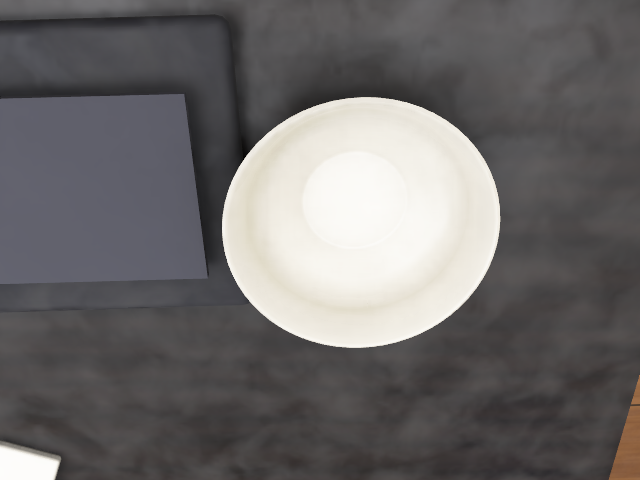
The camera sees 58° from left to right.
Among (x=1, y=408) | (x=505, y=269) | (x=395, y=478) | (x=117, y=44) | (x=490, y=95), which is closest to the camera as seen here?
(x=117, y=44)

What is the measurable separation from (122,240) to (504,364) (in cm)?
28.1

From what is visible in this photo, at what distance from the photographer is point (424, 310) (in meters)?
0.344

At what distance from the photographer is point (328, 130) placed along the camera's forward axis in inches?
12.74

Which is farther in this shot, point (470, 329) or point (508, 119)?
point (470, 329)

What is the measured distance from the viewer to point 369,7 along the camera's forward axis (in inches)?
12.16

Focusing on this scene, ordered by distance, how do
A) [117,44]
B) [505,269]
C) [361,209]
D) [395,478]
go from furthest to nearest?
[395,478] → [505,269] → [361,209] → [117,44]

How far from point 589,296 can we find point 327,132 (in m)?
0.220

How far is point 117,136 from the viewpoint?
303 millimetres

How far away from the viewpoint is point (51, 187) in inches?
12.41

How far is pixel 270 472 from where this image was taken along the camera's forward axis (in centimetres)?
46.8

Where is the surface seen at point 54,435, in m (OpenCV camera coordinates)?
(-0.207, 0.152, 0.445)

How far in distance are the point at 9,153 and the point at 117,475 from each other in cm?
28.7

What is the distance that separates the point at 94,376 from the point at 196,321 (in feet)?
0.304

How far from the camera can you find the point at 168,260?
0.337 metres

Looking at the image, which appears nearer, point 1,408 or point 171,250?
point 171,250

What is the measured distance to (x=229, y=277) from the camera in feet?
1.190

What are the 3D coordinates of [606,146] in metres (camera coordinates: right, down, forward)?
(0.174, -0.057, 0.347)

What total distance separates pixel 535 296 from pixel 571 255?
0.037m

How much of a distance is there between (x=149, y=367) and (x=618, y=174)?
0.343 m

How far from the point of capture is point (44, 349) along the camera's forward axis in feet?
1.338

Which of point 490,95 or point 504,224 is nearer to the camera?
point 490,95

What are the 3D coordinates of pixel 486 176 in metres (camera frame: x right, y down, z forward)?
(0.086, -0.033, 0.295)
